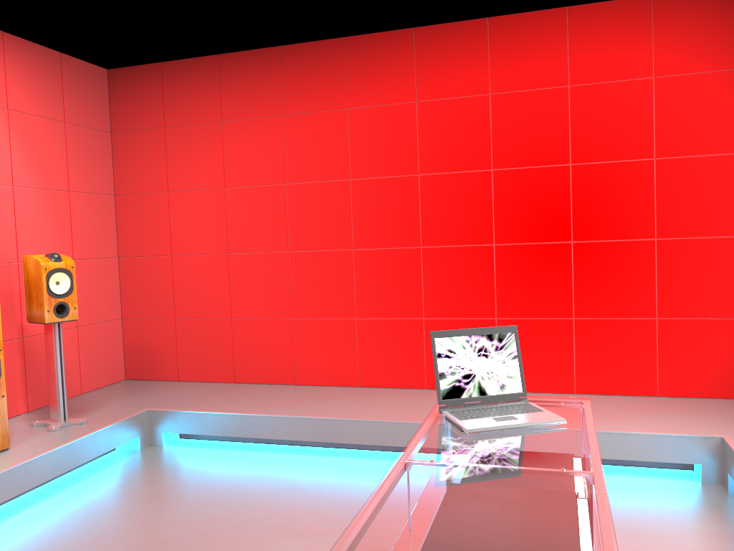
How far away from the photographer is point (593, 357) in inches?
163

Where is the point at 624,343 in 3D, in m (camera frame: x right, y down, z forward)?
(1.65, 0.43, 4.07)

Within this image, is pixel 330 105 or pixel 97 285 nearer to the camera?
pixel 330 105

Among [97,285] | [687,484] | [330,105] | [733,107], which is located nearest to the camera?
[687,484]

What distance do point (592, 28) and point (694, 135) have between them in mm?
921

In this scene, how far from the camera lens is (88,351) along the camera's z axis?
189 inches

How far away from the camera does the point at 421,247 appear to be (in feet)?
14.5

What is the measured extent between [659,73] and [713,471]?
7.68ft

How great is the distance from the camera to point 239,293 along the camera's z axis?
485 cm

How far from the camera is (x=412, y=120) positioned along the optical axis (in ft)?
14.4

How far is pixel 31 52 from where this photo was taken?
4.33 m

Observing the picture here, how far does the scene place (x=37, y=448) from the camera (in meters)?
3.46

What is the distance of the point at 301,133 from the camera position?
462cm

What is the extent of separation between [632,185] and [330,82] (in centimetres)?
217

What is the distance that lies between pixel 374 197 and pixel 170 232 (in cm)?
169

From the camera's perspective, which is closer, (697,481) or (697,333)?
(697,481)

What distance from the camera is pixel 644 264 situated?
4014 mm

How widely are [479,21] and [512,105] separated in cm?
60

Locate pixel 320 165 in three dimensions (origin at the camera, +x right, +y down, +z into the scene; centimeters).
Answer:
(-33, -80, 460)

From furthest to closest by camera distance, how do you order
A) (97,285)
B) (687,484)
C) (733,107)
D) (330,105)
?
1. (97,285)
2. (330,105)
3. (733,107)
4. (687,484)

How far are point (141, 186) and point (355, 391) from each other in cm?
235

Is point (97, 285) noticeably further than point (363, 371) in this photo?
Yes

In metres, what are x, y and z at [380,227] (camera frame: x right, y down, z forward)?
(0.09, -0.34, 4.50)
